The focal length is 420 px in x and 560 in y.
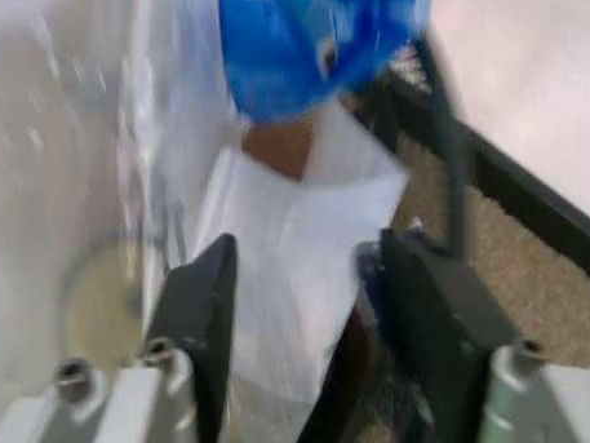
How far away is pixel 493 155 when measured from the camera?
397mm

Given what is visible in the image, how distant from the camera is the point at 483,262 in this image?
0.424 m

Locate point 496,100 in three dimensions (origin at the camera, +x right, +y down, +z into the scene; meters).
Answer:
(0.166, -0.075, 0.364)

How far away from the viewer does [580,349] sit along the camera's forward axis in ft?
1.334

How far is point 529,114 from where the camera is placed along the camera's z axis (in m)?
0.356

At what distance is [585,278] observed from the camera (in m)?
0.415

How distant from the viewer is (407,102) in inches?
16.51

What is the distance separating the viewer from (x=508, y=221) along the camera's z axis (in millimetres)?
430

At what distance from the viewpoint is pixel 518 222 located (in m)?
0.428

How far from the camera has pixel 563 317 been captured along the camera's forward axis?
0.412 meters
